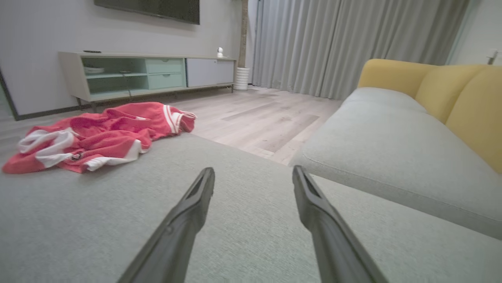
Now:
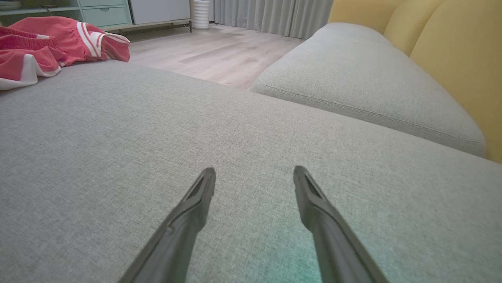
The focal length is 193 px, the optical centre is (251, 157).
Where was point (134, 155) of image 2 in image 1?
[227, 244]
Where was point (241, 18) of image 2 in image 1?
[276, 81]
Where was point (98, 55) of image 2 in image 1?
[176, 132]
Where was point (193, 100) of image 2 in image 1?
[260, 186]
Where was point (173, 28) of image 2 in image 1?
[218, 89]
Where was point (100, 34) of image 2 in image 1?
[179, 115]
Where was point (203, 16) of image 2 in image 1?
[243, 80]
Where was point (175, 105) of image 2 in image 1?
[247, 191]
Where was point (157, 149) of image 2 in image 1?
[243, 240]
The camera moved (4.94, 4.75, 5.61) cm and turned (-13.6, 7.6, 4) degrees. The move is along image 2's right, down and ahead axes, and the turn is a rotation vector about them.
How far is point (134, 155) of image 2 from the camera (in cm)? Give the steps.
Same point in image 1: (227, 244)
Lens distortion: small
Without the rotation = (227, 244) rotated by (13.6, -7.6, -4) degrees = (207, 197)
Disparity in x = 207 − 134 = 73 px
Pixels from centre = 207 − 251 = -44 px
Depth = (focal length × move right − pixels from centre × move ahead) ÷ disparity = (193 × 4.94 − (-44) × 5.61) ÷ 73 = (953.42 − (-246.84)) ÷ 73 = 1200.26 ÷ 73 = 16.4 cm
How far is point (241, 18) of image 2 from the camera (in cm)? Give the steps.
Same point in image 1: (276, 81)
Lens distortion: small
Without the rotation = (276, 81) rotated by (13.6, -7.6, -4) degrees = (244, 21)
Disparity in x = 244 − 241 = 3 px, too small to triangulate
Estimated depth ≈ 331.4 cm
